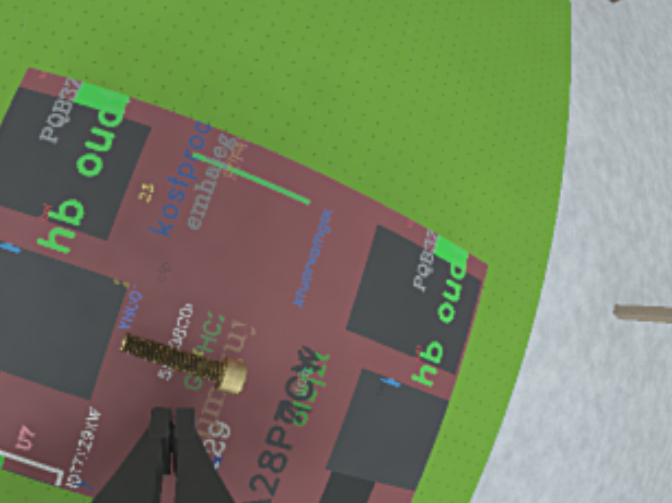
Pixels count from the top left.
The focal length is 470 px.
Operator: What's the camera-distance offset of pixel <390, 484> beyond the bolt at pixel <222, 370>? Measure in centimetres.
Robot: 3.7 cm.
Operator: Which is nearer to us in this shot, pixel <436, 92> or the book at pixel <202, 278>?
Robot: The book at pixel <202, 278>.
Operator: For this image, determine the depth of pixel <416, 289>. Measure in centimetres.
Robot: 20.4 cm.
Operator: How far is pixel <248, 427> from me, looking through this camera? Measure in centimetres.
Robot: 16.5 cm.
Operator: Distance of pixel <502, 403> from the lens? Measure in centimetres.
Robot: 26.5 cm.
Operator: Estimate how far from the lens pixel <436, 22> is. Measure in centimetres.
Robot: 27.4 cm.
